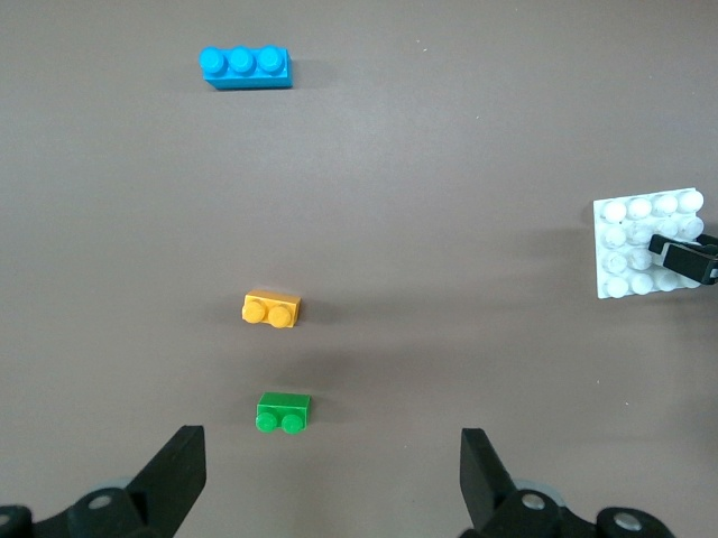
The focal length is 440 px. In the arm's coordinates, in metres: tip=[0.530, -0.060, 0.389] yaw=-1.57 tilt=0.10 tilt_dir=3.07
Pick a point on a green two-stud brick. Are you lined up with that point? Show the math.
Green two-stud brick: at (284, 411)
Going straight down, the gripper lands at: (356, 264)
Error right in the image ≈ -0.093 m
Error up in the image ≈ -0.178 m
Image right, in the arm's axes = (cos(yaw), sin(yaw)) = (cos(-1.57), sin(-1.57)) = (0.001, -1.000)
Image up, in the arm's axes = (-sin(yaw), cos(yaw)) = (1.000, 0.001)
Move = error right * image right + error up * image up = -0.093 * (0.001, -1.000) + (-0.178) * (1.000, 0.001) = (-0.178, 0.093) m
New position = tip + move = (0.530, -0.060) + (-0.178, 0.093) = (0.352, 0.033) m
Distance to move = sqrt((-0.178)^2 + 0.093^2) = 0.201 m
Lined up (within 0.02 m)? 0.201 >= 0.02, so no
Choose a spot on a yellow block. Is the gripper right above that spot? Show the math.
Yellow block: at (272, 309)
Going straight down, the gripper lands at: (356, 264)
Error right in the image ≈ -0.099 m
Error up in the image ≈ -0.044 m
Image right, in the arm's axes = (cos(yaw), sin(yaw)) = (cos(-1.57), sin(-1.57)) = (0.001, -1.000)
Image up, in the arm's axes = (-sin(yaw), cos(yaw)) = (1.000, 0.001)
Move = error right * image right + error up * image up = -0.099 * (0.001, -1.000) + (-0.044) * (1.000, 0.001) = (-0.044, 0.099) m
New position = tip + move = (0.530, -0.060) + (-0.044, 0.099) = (0.486, 0.039) m
Distance to move = sqrt((-0.044)^2 + 0.099^2) = 0.108 m
Lined up (within 0.02 m)? 0.108 >= 0.02, so no
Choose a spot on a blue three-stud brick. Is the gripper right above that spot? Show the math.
Blue three-stud brick: at (246, 65)
Going straight down, the gripper lands at: (356, 264)
Error right in the image ≈ -0.115 m
Error up in the image ≈ 0.230 m
Image right, in the arm's axes = (cos(yaw), sin(yaw)) = (cos(-1.57), sin(-1.57)) = (0.001, -1.000)
Image up, in the arm's axes = (-sin(yaw), cos(yaw)) = (1.000, 0.001)
Move = error right * image right + error up * image up = -0.115 * (0.001, -1.000) + 0.230 * (1.000, 0.001) = (0.230, 0.115) m
New position = tip + move = (0.530, -0.060) + (0.230, 0.115) = (0.760, 0.055) m
Distance to move = sqrt(0.230^2 + 0.115^2) = 0.257 m
Lined up (within 0.02 m)? 0.257 >= 0.02, so no
